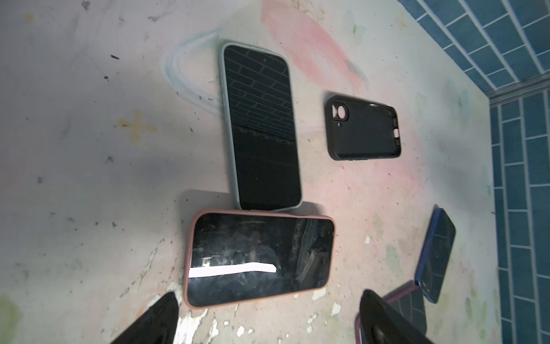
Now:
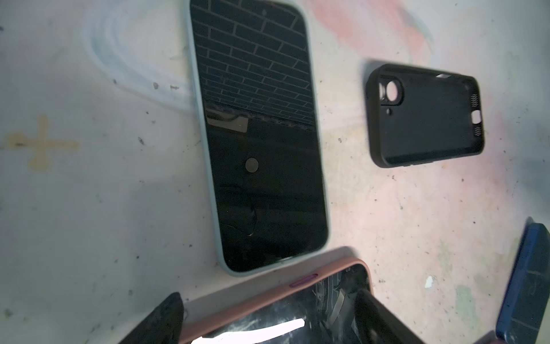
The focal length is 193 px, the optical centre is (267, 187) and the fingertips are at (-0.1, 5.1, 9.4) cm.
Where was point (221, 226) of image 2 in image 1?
[238, 183]
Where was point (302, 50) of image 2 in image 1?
[286, 84]
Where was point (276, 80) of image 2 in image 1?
[270, 101]
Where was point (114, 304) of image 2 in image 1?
[172, 227]
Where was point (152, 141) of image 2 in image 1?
[197, 130]
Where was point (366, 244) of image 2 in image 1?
[325, 209]
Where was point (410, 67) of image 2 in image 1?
[353, 97]
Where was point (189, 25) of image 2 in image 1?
[222, 63]
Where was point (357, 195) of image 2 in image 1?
[320, 177]
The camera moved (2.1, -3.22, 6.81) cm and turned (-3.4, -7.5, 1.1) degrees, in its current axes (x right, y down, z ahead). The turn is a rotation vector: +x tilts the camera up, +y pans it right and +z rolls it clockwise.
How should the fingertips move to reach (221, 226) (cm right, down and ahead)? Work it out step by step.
In image 1: (238, 183)
Lens distortion: small
With the camera's turn undone = (238, 183) rotated by (3.4, 7.5, -1.1) degrees = (263, 172)
Disparity in y = 172 - 226 = -54 px
Pixels from centre = 172 - 187 = -15 px
Depth = (focal length * move down - pixels from centre * move ahead) / disparity = (193 * (-3.22) - (-15) * 6.81) / (-54) = (-621.46 - (-102.15)) / (-54) = -519.31 / (-54) = 9.6 cm
Right of the camera = (x - centre x) * depth / focal length = (221 - 267) * 9.6 / 193 = -2.3 cm
Down from the camera = (y - centre y) * depth / focal length = (226 - 187) * 9.6 / 193 = 1.9 cm
Offset = (right, down, depth) - fingertips = (-2.3, 1.9, 9.6) - (-0.1, 5.1, 9.4) = (-2.2, -3.2, 0.2) cm
Between the fingers? no
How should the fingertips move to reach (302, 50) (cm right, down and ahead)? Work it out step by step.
In image 1: (286, 84)
Lens distortion: small, but non-square pixels can throw off triangulation
Depth by eye: about 12.3 cm
Right of the camera: about 2.2 cm
Down from the camera: about -8.2 cm
Offset = (right, down, depth) - fingertips = (2.2, -8.2, 12.3) - (-0.1, 5.1, 9.4) = (2.3, -13.3, 2.9) cm
Between the fingers? no
